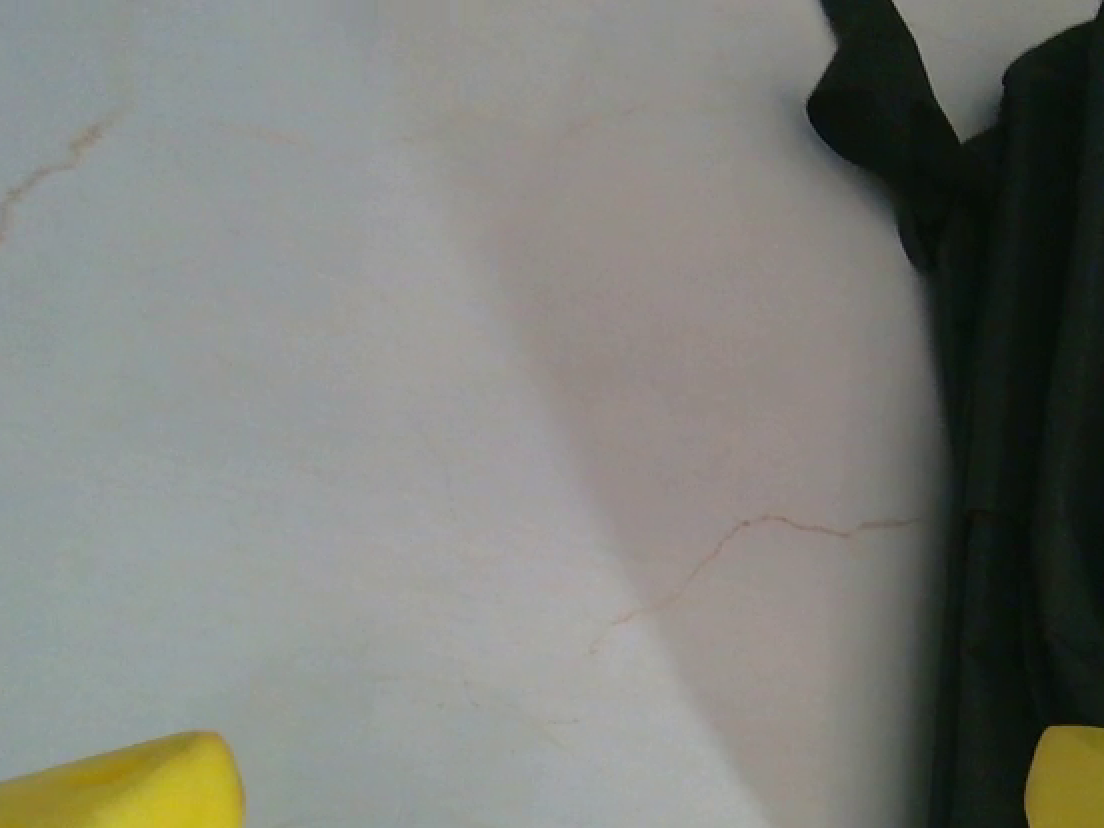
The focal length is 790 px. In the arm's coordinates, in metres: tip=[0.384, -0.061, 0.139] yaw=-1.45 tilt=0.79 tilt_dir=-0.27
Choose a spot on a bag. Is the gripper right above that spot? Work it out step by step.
Bag: at (1083, 239)
Going straight down, the gripper lands at: (461, 732)
Error right in the image ≈ 0.174 m
Error up in the image ≈ 0.144 m
Image right, in the arm's axes = (cos(yaw), sin(yaw)) = (cos(-1.45), sin(-1.45)) = (0.121, -0.993)
Image up, in the arm's axes = (-sin(yaw), cos(yaw)) = (0.993, 0.121)
Move = error right * image right + error up * image up = 0.174 * (0.121, -0.993) + 0.144 * (0.993, 0.121) = (0.164, -0.155) m
Target = tip + move = (0.384, -0.061) + (0.164, -0.155) = (0.548, -0.216) m
Distance to move = sqrt(0.164^2 + (-0.155)^2) = 0.226 m
Lined up (within 0.02 m)? 0.226 >= 0.02, so no
